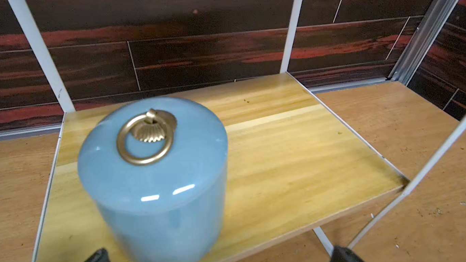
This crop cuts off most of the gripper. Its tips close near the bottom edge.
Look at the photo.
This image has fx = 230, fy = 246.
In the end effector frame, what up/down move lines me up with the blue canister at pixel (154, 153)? Up by 3.6 cm.
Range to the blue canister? 9.6 cm.
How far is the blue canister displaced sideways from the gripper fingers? Left by 2.7 cm.
